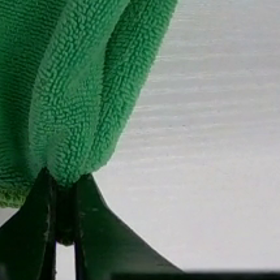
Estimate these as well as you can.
(1) Is it more than 37 mm from the camera to the point at (84,253)? Yes or no?
Solution: yes
(2) Is it more than 80 mm from the camera to the point at (220,128)? Yes or no?
Solution: yes
(3) Is it more than 90 mm from the camera to the point at (266,40)? Yes or no?
Solution: yes
(4) Is it more than 400 mm from the camera to the point at (276,33)? Yes or no?
Solution: no
(5) Is it more than 50 mm from the camera to the point at (140,250)? Yes or no?
Solution: yes
(6) Is it more than 290 mm from the camera to the point at (53,106)? Yes or no?
Solution: no
